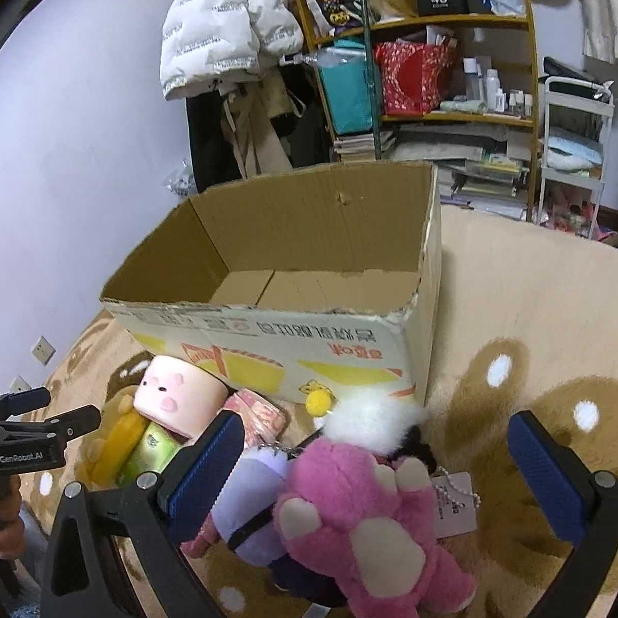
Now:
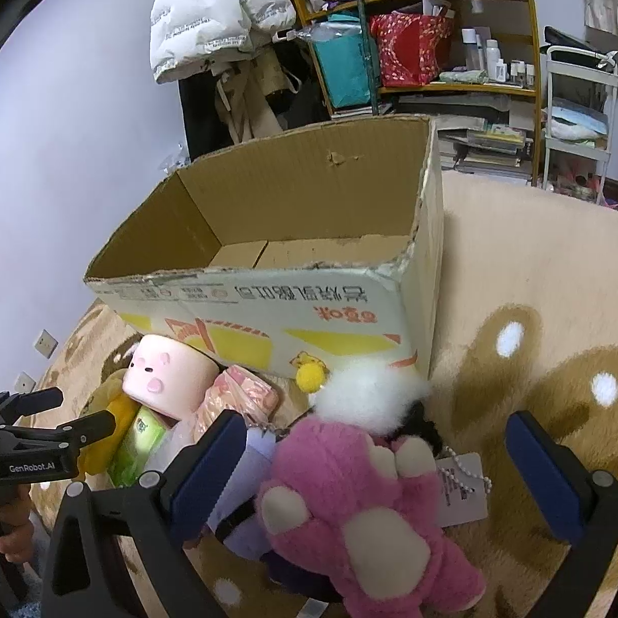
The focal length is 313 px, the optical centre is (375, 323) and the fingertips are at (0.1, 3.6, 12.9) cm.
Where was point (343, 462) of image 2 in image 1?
[351, 477]
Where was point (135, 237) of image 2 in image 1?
[148, 260]
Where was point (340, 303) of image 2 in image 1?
[352, 342]
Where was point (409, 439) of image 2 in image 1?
[407, 459]
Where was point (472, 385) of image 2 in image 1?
[463, 412]
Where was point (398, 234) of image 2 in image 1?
[398, 270]
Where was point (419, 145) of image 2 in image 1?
[422, 194]
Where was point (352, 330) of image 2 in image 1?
[360, 364]
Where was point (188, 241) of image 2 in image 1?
[199, 266]
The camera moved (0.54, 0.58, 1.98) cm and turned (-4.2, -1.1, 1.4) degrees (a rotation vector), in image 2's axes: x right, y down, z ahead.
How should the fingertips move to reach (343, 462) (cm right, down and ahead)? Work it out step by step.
Same point in image 1: (351, 477)
Lens distortion: large, but it has little effect on this depth
Corrected for the turn = (351, 477) rotated by (4.2, 1.1, -1.4) degrees = (361, 450)
Parallax in x = 361 - 343 = 18 px
Pixels from centre = 361 - 375 = -14 px
Depth = (focal length * move right - pixels from centre * move ahead) / parallax = (313 * 0.54 - (-14) * 1.98) / 18 = (169.02 - (-27.72)) / 18 = 196.74 / 18 = 10.9 cm
Right of the camera ≈ -1.2 cm
Down from the camera ≈ 5.2 cm
Offset = (right, down, depth) - fingertips = (-1.2, 5.2, 10.9) - (0.1, 3.6, 12.9) = (-1.3, 1.6, -2.0) cm
Would the fingertips close on that exact spot? maybe
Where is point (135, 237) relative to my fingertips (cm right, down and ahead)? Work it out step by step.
Same point in image 1: (148, 260)
Lens distortion: too large to triangulate
Depth ≈ 20.1 cm
Right of the camera ≈ -20.6 cm
Down from the camera ≈ -7.3 cm
Offset = (right, down, depth) - fingertips = (-20.6, -7.3, 20.1) - (0.1, 3.6, 12.9) = (-20.7, -10.9, 7.2) cm
Would the fingertips close on that exact spot? no
